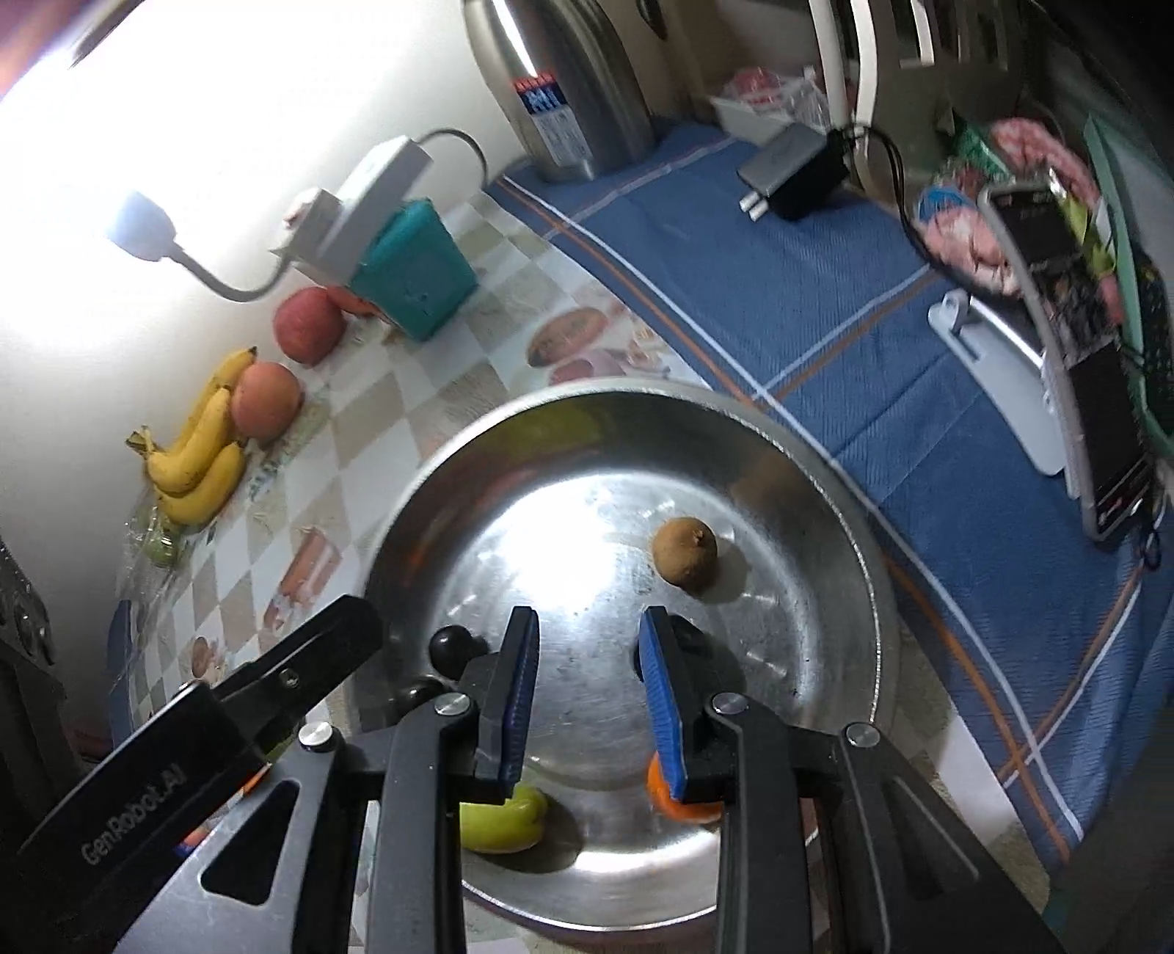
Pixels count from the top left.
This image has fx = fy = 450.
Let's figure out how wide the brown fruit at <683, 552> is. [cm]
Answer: 2.6
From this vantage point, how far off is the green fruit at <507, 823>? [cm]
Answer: 13.9
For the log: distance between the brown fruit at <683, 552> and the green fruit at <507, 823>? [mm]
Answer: 125
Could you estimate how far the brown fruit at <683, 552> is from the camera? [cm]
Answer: 16.4
